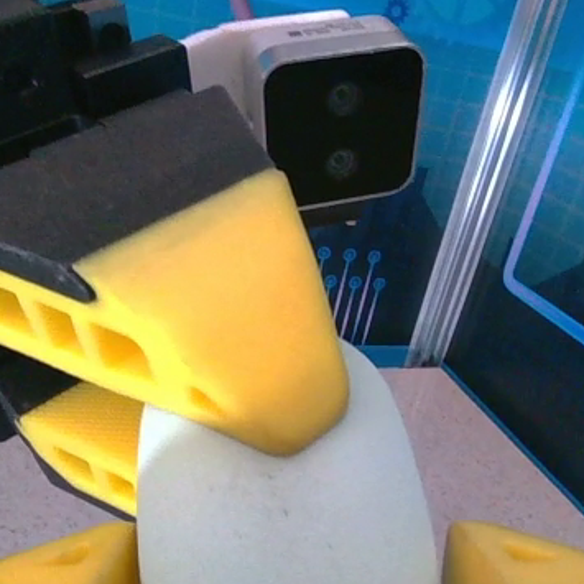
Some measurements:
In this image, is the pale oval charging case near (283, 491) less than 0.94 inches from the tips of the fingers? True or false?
True.
